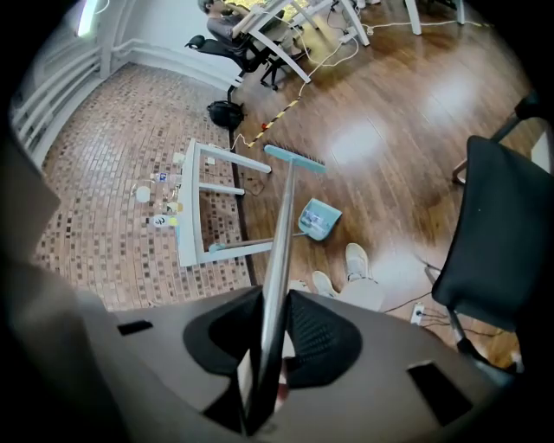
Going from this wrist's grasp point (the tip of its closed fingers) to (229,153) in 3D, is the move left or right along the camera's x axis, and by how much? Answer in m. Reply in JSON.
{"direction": "left", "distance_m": 0.357}

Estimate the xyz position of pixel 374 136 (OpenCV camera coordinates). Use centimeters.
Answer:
(59.6, -50.5, 60.1)

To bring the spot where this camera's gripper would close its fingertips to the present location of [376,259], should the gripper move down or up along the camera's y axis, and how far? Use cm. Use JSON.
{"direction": "down", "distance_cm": 17.6}

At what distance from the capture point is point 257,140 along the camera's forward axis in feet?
4.617

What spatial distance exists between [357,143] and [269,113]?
3.614ft

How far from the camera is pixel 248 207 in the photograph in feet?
4.943

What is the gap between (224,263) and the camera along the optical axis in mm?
1236

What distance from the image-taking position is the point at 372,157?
0.627 m

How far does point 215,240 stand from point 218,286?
1.517 ft

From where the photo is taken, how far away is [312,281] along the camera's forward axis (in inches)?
36.64

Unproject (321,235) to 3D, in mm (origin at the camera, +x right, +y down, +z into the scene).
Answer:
(302, 110, 837)

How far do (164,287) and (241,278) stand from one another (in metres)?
0.739

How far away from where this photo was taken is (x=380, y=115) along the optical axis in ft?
1.797

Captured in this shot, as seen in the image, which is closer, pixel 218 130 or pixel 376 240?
pixel 376 240

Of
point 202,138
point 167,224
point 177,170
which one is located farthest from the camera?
point 202,138

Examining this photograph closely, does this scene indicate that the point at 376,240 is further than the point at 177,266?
No

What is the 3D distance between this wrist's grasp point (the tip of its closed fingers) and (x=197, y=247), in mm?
616

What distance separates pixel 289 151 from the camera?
414 mm

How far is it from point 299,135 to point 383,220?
91.7 centimetres

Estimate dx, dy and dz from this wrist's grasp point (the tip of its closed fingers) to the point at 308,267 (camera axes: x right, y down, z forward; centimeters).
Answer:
(25.7, 32.2, 84.9)

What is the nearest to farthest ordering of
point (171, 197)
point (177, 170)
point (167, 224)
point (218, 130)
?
point (167, 224) < point (171, 197) < point (177, 170) < point (218, 130)

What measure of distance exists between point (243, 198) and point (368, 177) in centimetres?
133.1

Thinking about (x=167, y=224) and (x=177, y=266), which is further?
(x=177, y=266)

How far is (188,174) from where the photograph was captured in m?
0.661

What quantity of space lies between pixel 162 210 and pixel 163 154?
36.69 inches

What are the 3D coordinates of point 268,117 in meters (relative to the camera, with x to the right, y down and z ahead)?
(-0.085, -1.169, 1.266)

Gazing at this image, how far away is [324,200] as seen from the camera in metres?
0.872
